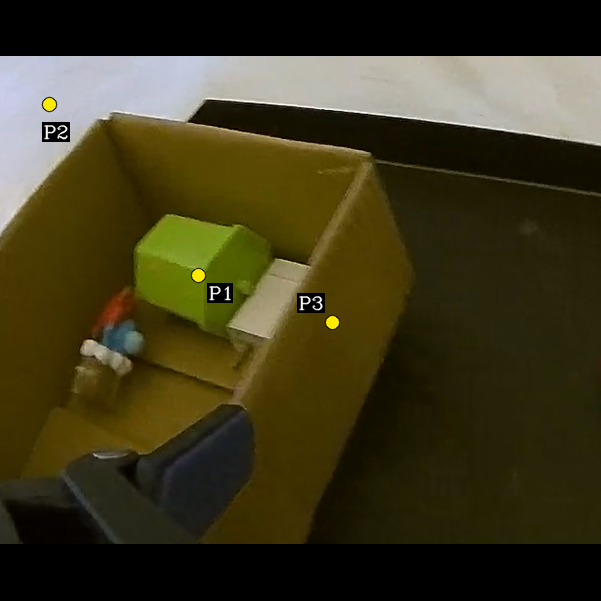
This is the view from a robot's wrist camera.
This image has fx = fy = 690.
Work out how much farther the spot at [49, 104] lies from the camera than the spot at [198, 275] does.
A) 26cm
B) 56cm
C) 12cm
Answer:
A
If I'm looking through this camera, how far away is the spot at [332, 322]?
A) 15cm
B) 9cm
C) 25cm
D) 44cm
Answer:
C
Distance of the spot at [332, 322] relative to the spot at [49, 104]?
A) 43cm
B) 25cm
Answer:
A
